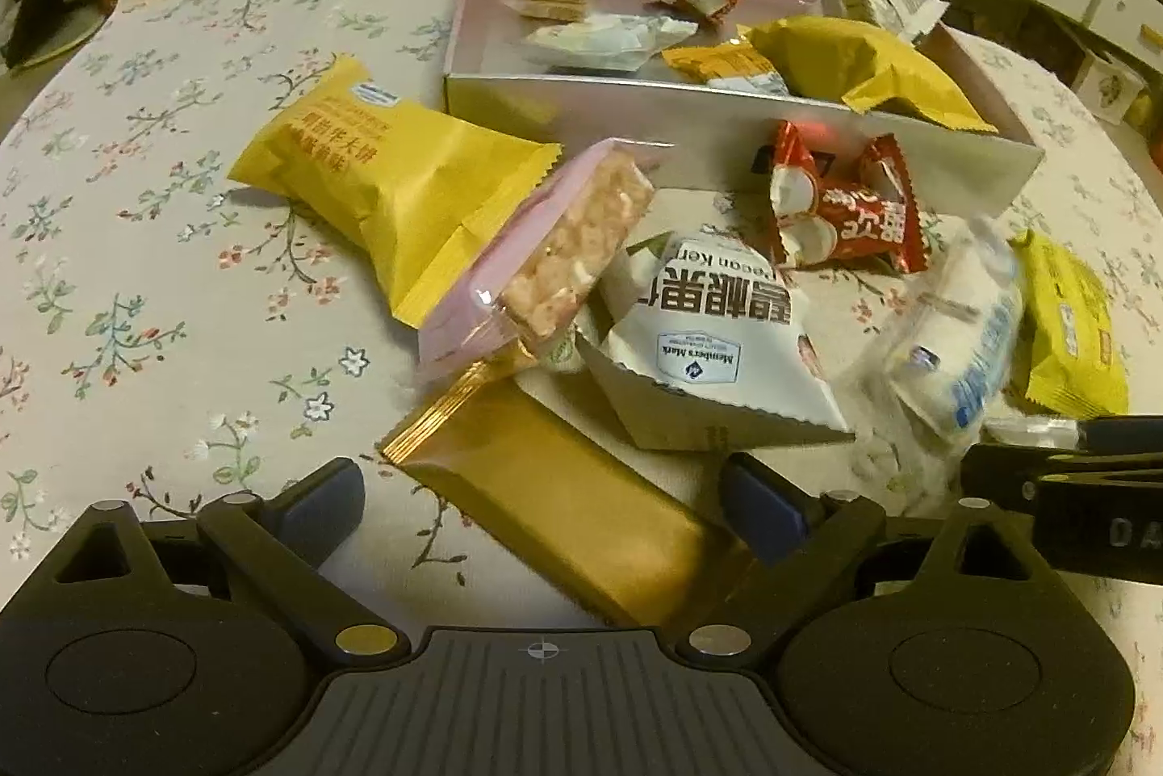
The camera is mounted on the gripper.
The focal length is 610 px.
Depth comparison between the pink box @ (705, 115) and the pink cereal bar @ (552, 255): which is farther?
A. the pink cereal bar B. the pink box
B

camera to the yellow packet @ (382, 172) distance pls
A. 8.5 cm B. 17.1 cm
B

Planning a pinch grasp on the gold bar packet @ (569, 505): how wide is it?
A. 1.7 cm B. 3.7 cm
B

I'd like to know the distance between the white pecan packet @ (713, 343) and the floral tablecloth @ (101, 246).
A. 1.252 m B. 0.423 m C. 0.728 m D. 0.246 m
D

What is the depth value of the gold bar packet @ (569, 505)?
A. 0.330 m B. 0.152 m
B

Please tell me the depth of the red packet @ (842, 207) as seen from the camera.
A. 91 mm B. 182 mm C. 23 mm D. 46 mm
B

